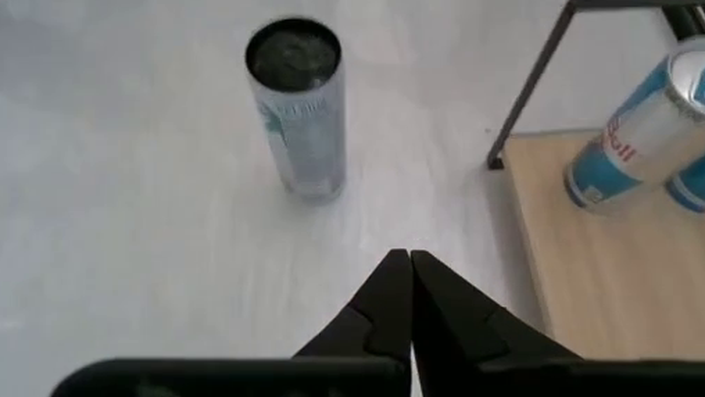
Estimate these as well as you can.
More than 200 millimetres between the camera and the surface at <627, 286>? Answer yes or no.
yes

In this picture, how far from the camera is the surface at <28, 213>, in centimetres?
About 38.5 centimetres.

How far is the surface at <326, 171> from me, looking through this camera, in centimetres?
Somewhere near 33.3 centimetres.

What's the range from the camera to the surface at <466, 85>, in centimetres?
Roughly 44.2 centimetres from the viewpoint.

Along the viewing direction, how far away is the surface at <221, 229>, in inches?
It's roughly 14.9 inches from the lens.

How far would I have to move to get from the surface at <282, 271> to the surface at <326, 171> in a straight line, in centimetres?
Approximately 9.2 centimetres.

